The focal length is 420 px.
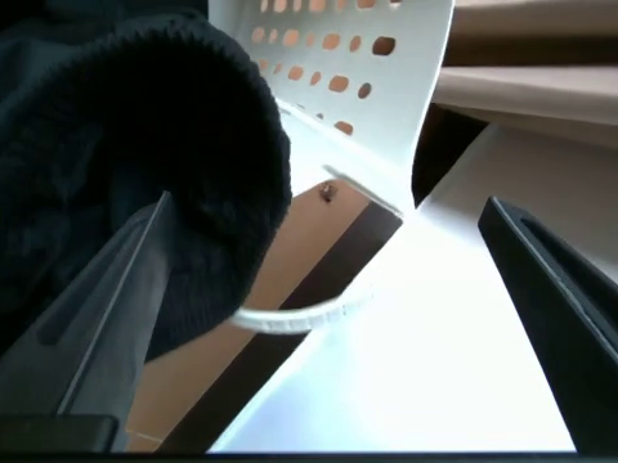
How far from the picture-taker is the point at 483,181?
0.61 m

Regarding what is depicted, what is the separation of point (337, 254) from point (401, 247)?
107 mm

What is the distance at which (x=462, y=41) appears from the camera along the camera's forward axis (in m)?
0.49

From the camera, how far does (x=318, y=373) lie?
1.941 feet

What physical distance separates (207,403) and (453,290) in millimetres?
427

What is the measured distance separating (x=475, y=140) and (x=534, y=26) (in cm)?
26.1

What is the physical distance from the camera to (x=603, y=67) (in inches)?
15.38

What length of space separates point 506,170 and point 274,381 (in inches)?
18.06

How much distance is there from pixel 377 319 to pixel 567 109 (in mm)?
339

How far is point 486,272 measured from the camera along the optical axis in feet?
1.75

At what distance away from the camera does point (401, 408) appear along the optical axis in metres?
0.50

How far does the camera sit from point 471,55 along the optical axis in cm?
49.8

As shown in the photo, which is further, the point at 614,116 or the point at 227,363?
the point at 227,363

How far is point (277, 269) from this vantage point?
65.9 centimetres

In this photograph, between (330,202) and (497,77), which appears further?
(330,202)

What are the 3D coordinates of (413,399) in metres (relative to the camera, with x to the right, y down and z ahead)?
(0.124, 0.200, 0.495)

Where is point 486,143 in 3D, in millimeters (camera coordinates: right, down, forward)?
(276, -138, 653)

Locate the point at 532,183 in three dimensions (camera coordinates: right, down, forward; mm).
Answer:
(299, -65, 562)

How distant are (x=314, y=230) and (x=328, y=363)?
7.93 inches

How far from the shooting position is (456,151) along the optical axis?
2.224 feet

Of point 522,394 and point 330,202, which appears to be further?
point 330,202
